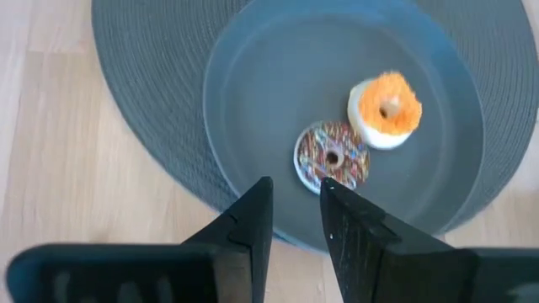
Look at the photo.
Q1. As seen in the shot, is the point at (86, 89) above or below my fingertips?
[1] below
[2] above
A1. [2]

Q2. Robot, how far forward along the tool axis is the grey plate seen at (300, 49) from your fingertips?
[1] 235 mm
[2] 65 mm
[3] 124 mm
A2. [3]

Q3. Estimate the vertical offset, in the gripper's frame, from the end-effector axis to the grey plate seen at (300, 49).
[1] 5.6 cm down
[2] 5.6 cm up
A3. [2]

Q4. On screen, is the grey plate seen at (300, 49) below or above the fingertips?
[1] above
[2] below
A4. [1]

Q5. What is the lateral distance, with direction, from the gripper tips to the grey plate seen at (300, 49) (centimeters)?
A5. 1.3 cm to the right

